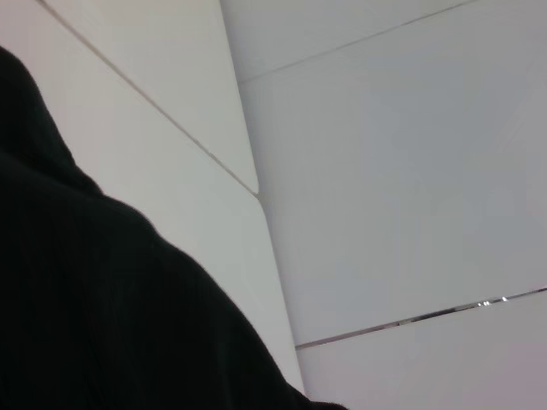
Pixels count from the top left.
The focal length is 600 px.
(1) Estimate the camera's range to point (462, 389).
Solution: Its depth is about 26.3 inches.
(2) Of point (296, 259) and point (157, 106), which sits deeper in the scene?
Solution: Point (296, 259), it's more distant.
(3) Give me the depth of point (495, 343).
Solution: 26.3 inches or so.
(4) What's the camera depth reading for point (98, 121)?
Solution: Maybe 15.0 inches.
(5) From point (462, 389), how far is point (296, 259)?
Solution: Around 9.2 inches.
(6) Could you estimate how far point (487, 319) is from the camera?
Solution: Close to 26.5 inches.
